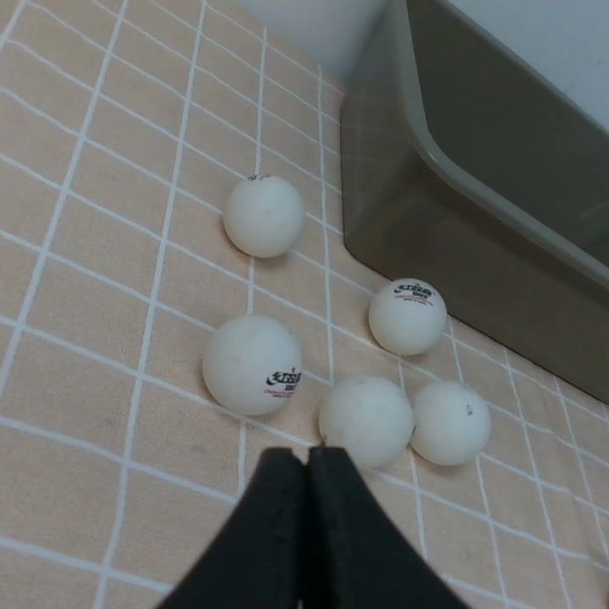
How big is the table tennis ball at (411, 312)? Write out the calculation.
Actual span ~ 3.9 cm
Opposite edges: (380, 344), (434, 290)
Apparent span = sqrt((434 - 380)**2 + (344 - 290)**2) = 76 px
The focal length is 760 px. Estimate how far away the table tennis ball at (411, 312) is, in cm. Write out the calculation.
Distance = focal length * actual span / apparent span = 760 * 3.9 / 76 = 39.0 cm
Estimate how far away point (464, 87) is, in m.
0.552
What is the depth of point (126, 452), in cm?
26.9
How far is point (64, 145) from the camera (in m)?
0.342
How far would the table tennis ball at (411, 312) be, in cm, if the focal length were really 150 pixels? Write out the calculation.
Distance = focal length * actual span / apparent span = 150 * 3.9 / 76 = 7.7 cm
